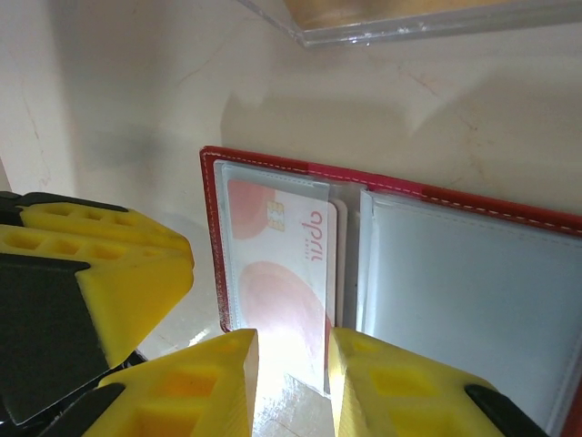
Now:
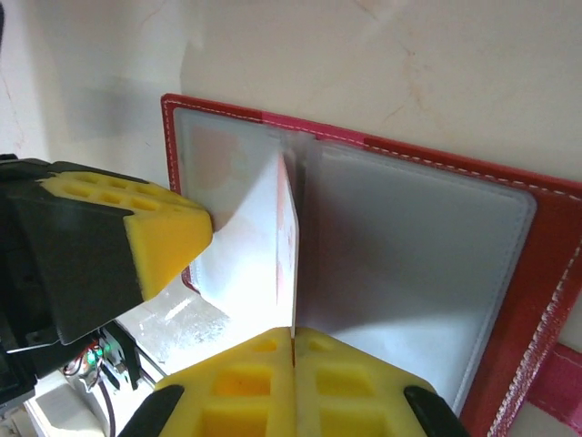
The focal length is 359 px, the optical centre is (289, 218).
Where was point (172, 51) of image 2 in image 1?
[213, 107]
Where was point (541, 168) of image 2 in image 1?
out of view
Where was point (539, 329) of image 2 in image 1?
out of view
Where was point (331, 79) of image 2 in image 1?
[382, 137]
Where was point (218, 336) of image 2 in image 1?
hidden
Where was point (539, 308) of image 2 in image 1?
out of view
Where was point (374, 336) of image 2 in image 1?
hidden
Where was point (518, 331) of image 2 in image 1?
out of view
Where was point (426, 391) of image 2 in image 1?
on the gripper
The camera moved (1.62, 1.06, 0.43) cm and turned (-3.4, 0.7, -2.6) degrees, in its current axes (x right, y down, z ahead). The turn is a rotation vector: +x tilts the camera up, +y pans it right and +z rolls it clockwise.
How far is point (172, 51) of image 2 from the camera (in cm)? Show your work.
Match in image 1: (213, 107)
Lens distortion: small
With the camera's turn undone = (213, 107) rotated by (3.4, -0.7, 2.6) degrees = (213, 79)
Shift in x = 213 - 172 = 41 px
Pixels from centre = 213 - 289 = -76 px
Depth = (focal length · move right - pixels from centre · move ahead) / shift = (359 · 1.62 - (-76) · 0.43) / 41 = (581.58 - (-32.68)) / 41 = 614.26 / 41 = 15.0 cm
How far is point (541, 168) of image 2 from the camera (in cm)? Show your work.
Match in image 1: out of view, so can't triangulate
Depth ≈ 7.8 cm
